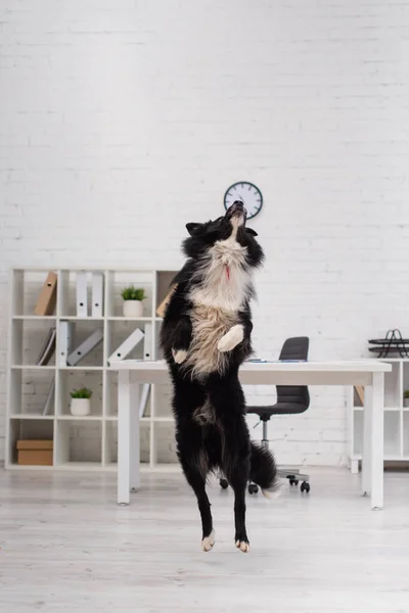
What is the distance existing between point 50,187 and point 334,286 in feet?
7.97

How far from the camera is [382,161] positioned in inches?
251

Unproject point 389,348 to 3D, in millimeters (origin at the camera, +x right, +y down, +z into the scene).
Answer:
(1374, 316, 5930)

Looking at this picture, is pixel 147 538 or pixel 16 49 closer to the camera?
pixel 147 538

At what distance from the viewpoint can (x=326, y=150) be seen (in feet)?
21.0

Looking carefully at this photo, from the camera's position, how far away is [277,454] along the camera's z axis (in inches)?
245

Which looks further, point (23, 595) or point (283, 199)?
point (283, 199)

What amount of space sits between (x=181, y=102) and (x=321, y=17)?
1318mm

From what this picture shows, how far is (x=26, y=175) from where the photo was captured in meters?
6.48

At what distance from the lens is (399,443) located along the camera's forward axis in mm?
5961

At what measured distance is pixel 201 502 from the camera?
10.3 ft

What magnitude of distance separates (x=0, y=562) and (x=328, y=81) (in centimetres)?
471

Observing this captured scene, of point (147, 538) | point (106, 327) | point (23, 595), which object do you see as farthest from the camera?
point (106, 327)

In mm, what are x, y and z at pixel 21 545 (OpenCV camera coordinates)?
(-776, 1015, 3387)

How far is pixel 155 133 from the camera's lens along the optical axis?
21.2ft

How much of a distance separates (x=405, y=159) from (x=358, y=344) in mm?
1532

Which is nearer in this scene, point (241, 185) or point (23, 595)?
point (23, 595)

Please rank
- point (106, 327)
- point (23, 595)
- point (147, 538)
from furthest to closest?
1. point (106, 327)
2. point (147, 538)
3. point (23, 595)

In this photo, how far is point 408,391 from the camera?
6059 mm

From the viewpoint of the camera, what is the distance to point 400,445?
19.5 ft

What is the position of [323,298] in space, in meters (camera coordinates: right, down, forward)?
(0.95, -0.06, 6.32)

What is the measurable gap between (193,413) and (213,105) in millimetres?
3884

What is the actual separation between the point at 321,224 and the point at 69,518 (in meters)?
3.33
